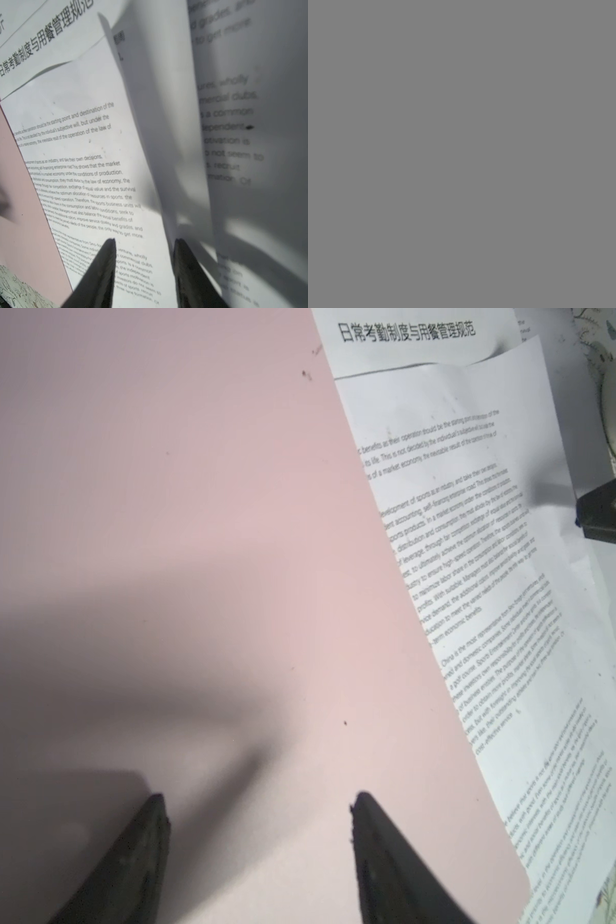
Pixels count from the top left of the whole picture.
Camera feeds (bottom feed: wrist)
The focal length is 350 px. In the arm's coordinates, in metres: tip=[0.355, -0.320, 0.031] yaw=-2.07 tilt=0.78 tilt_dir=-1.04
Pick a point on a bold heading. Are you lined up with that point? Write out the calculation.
Bold heading: at (404, 331)
Spot straight below the gripper: (235, 802)
Offset right in the picture ≈ 0.090 m
Offset up in the picture ≈ 0.199 m
Picture right, in the arm's axes = (cos(yaw), sin(yaw)) = (cos(-2.07), sin(-2.07)) = (-0.479, -0.878)
Picture up, in the arm's axes = (-sin(yaw), cos(yaw)) = (0.878, -0.479)
Move = offset right × picture right + offset up × picture up = 0.090 × (-0.479, -0.878) + 0.199 × (0.878, -0.479) = (0.132, -0.174) m
New position = tip + move = (0.355, -0.320) + (0.132, -0.174) = (0.487, -0.494) m
Length of the move = √(0.132² + (-0.174)²) = 0.218 m
Lined up (within 0.02 m)? 0.218 ≥ 0.02, so no
